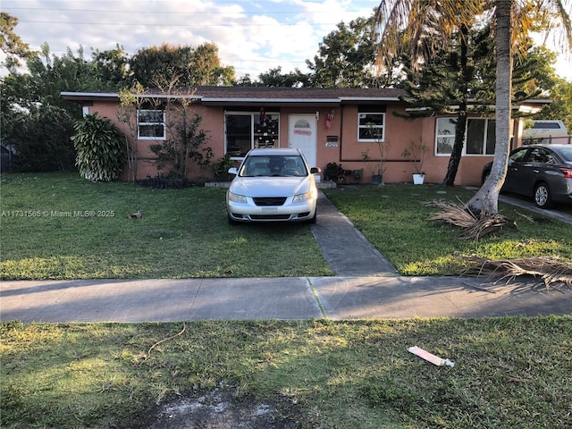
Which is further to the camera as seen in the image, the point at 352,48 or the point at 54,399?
the point at 352,48

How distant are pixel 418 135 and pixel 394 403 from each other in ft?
46.9

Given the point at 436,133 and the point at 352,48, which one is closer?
the point at 436,133

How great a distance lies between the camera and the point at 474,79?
12656 millimetres

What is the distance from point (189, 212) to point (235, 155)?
629 cm

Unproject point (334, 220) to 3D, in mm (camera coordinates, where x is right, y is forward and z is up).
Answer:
(1081, 8883, -129)

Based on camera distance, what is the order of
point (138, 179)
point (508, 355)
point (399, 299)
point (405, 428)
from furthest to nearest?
point (138, 179) → point (399, 299) → point (508, 355) → point (405, 428)

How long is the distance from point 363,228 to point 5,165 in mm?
18603

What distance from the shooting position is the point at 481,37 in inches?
464

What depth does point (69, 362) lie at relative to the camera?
3268 millimetres

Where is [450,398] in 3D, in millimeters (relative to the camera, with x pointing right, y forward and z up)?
(1156, 2820, -1295)

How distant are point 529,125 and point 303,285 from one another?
18236 mm

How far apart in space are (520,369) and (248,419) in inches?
85.2

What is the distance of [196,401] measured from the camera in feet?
9.22

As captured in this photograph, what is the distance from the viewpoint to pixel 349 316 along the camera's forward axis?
4.17 metres

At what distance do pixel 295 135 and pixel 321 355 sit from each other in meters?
12.8

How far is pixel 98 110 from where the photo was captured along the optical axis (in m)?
14.9

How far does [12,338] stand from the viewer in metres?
3.67

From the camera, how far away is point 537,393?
9.36ft

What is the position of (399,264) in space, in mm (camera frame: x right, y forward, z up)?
(1689, 5930, -735)

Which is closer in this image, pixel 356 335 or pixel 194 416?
pixel 194 416

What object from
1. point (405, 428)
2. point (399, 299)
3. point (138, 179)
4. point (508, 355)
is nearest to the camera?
point (405, 428)

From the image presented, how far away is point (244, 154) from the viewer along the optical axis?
51.0ft
